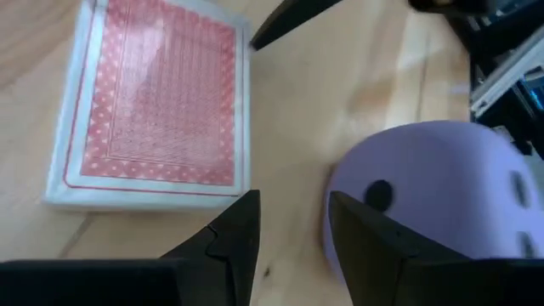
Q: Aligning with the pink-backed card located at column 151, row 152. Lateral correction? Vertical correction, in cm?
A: 5.2 to the left / 2.4 up
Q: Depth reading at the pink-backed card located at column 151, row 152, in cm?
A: 9.5
